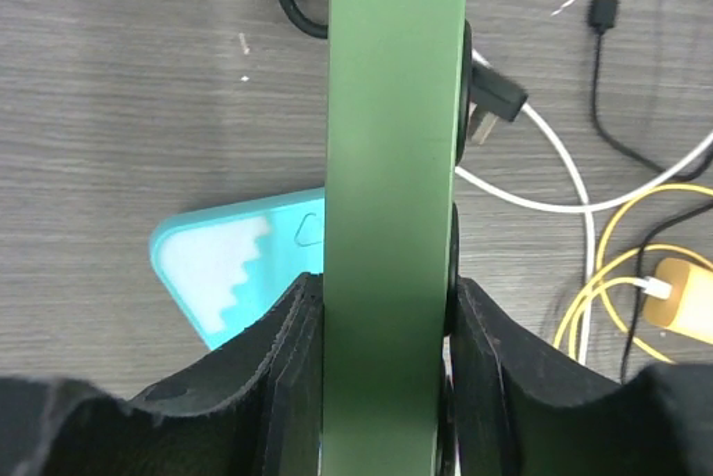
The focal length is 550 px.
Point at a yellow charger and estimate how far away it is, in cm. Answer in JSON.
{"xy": [699, 310], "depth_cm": 31.8}
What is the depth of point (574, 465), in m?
0.05
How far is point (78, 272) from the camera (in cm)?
26.7
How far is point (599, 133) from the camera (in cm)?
32.7
